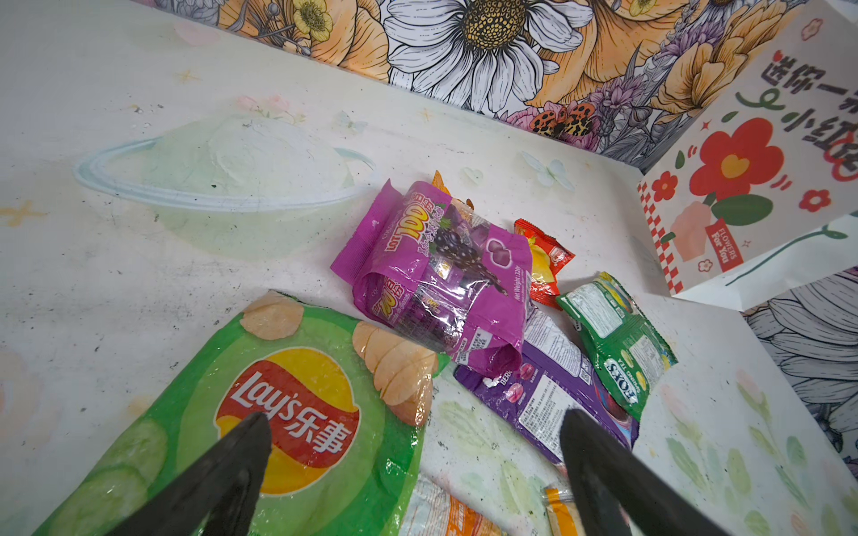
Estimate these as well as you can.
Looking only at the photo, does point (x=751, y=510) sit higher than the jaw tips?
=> No.
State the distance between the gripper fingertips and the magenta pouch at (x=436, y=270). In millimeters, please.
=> The separation between the fingertips and the magenta pouch at (x=436, y=270) measures 154 millimetres.
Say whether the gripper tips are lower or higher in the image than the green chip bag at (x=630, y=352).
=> In the image, the gripper tips appear lower than the green chip bag at (x=630, y=352).
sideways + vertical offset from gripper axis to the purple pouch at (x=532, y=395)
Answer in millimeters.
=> In the gripper frame, pointing the fingers straight at the purple pouch at (x=532, y=395) calls for a shift of 99 millimetres right and 133 millimetres down.
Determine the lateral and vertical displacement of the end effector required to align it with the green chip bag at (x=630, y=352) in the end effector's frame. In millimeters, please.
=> In gripper coordinates, pointing the fingers straight at the green chip bag at (x=630, y=352) calls for a shift of 230 millimetres right and 145 millimetres down.
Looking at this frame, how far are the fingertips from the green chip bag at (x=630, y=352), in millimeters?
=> Right now, the green chip bag at (x=630, y=352) is 331 millimetres from the gripper tips.
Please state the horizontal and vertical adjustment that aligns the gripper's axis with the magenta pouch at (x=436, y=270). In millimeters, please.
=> Aligning the claw with the magenta pouch at (x=436, y=270) in the end effector's frame takes 13 millimetres right and 29 millimetres down.
